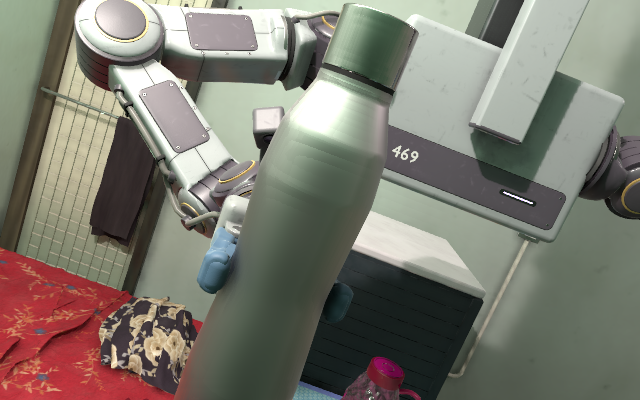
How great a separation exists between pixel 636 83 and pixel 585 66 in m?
0.188

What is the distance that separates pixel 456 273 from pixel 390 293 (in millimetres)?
195

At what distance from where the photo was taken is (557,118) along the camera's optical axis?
61.8 cm

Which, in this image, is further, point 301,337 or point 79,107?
point 79,107

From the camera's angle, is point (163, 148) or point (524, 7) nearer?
point (163, 148)

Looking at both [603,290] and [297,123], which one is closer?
[297,123]

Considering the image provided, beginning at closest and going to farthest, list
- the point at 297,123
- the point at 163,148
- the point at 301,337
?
the point at 297,123
the point at 301,337
the point at 163,148

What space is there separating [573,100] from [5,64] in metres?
1.618

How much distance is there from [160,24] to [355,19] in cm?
34.9

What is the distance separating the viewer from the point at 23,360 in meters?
1.270

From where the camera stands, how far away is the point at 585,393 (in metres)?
1.927

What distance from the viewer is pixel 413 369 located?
128.7 cm

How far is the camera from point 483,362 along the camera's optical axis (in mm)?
1915

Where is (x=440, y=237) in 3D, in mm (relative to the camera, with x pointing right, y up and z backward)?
(417, -130, -1684)

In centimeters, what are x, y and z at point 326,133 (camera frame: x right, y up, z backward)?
(0.3, 3.5, -25.2)

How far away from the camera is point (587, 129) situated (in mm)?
620

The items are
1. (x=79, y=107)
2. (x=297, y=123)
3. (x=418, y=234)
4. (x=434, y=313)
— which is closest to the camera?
(x=297, y=123)

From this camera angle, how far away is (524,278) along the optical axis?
1.838 m

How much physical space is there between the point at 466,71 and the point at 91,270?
1.714 metres

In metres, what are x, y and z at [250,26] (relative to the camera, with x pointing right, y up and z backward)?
(-0.082, 0.206, -0.576)

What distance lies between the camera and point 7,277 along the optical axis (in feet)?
5.239

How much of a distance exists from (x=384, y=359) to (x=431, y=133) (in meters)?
0.723

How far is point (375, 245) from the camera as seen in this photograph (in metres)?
1.258
